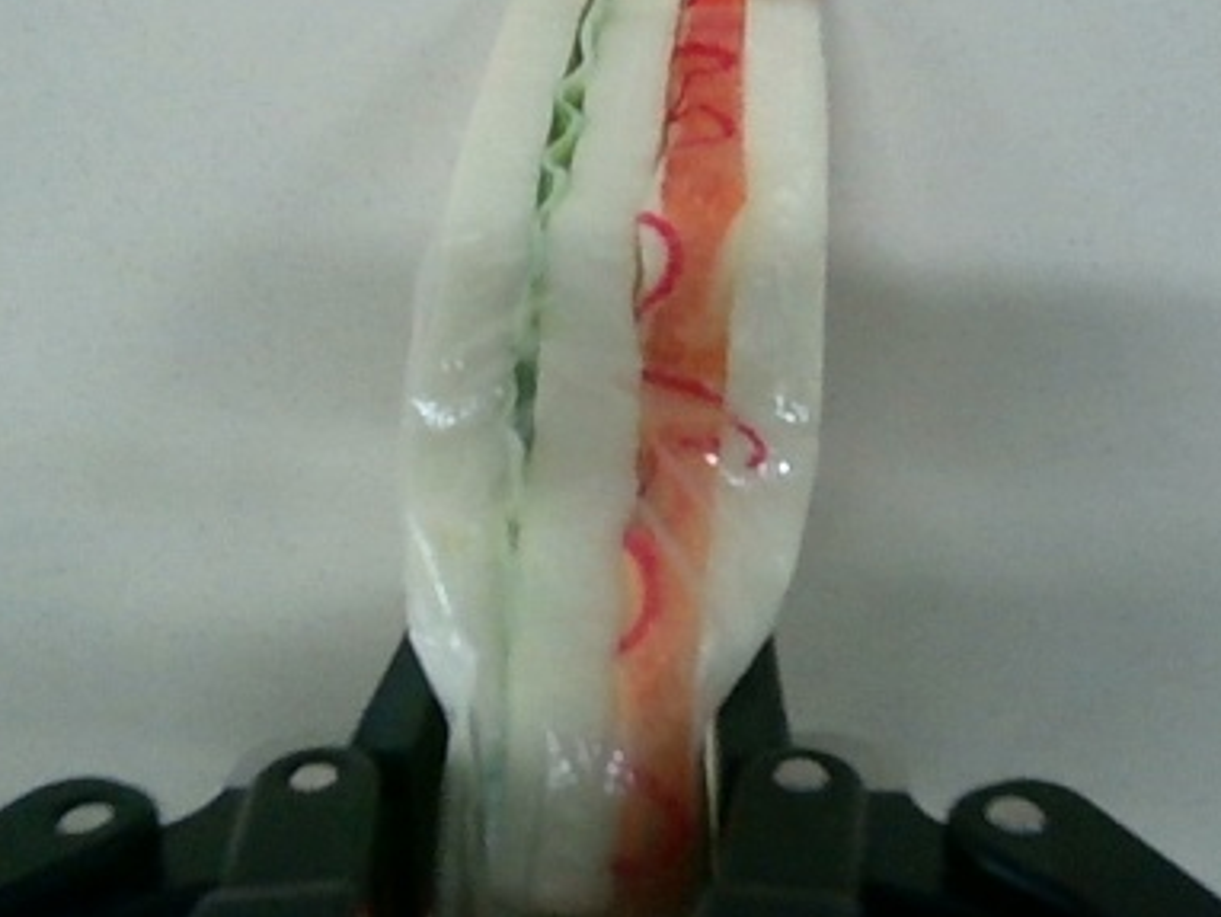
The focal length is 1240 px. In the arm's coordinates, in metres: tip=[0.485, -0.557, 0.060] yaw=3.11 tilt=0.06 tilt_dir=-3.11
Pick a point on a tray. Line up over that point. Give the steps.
Tray: pixel (43, 138)
Going straight down, the gripper lands at: (597, 675)
Error right in the image: about -0.088 m
Error up in the image: about 0.069 m
Image right, in the arm's axes = (cos(yaw), sin(yaw)) = (cos(3.11), sin(3.11)) = (-1.000, 0.032)
Image up, in the arm's axes = (-sin(yaw), cos(yaw)) = (-0.032, -1.000)
Move = error right * image right + error up * image up = -0.088 * (-1.000, 0.032) + 0.069 * (-0.032, -1.000) = (0.086, -0.072) m
New position = tip + move = (0.485, -0.557) + (0.086, -0.072) = (0.571, -0.629) m
Distance to move = sqrt(0.086^2 + (-0.072)^2) = 0.112 m
Lined up already (within 0.02 m)? 0.112 >= 0.02, so no
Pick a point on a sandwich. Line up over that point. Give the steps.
Sandwich: pixel (618, 490)
Going straight down, the gripper lands at: (597, 675)
Error right in the image: about 0.003 m
Error up in the image: about 0.034 m
Image right, in the arm's axes = (cos(yaw), sin(yaw)) = (cos(3.11), sin(3.11)) = (-1.000, 0.032)
Image up, in the arm's axes = (-sin(yaw), cos(yaw)) = (-0.032, -1.000)
Move = error right * image right + error up * image up = 0.003 * (-1.000, 0.032) + 0.034 * (-0.032, -1.000) = (-0.004, -0.034) m
New position = tip + move = (0.485, -0.557) + (-0.004, -0.034) = (0.481, -0.591) m
Distance to move = sqrt((-0.004)^2 + (-0.034)^2) = 0.034 m
Lined up already (within 0.02 m)? 0.034 >= 0.02, so no
